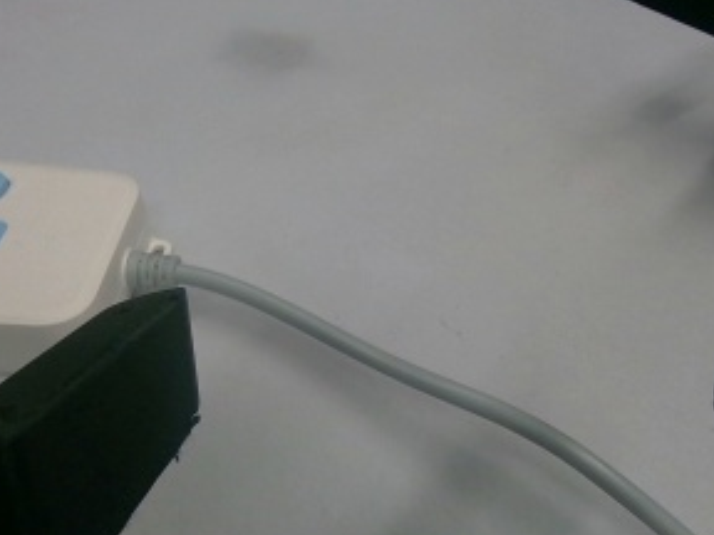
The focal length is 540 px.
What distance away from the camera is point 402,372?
185 millimetres

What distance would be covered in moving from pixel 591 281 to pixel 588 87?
199 mm

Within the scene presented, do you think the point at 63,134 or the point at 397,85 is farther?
the point at 397,85

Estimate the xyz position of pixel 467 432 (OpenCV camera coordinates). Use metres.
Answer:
(0.038, 0.057, 0.182)

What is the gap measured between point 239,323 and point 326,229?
62 mm

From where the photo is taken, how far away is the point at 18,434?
5.8 centimetres

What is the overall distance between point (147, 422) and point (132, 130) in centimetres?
22.9

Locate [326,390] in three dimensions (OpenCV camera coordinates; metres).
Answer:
(-0.010, 0.042, 0.188)

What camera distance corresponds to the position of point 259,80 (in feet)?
1.05

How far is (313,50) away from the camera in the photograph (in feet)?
1.15

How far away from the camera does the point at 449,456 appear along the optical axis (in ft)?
0.57

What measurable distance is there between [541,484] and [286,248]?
0.13 metres

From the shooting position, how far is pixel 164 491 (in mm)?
160

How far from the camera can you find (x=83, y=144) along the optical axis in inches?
10.29

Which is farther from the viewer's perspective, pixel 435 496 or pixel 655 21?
pixel 655 21

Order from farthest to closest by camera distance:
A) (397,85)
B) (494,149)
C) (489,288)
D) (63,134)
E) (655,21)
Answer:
(655,21) → (397,85) → (494,149) → (63,134) → (489,288)

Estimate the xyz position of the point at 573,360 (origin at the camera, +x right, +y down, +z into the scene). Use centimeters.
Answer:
(8.7, 3.7, 20.8)

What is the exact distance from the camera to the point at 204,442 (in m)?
0.17

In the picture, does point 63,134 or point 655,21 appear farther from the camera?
point 655,21

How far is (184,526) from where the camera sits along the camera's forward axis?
155 mm

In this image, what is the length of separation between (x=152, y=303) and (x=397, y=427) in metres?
0.12

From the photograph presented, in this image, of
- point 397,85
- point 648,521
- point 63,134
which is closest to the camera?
point 648,521

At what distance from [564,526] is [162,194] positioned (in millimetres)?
205
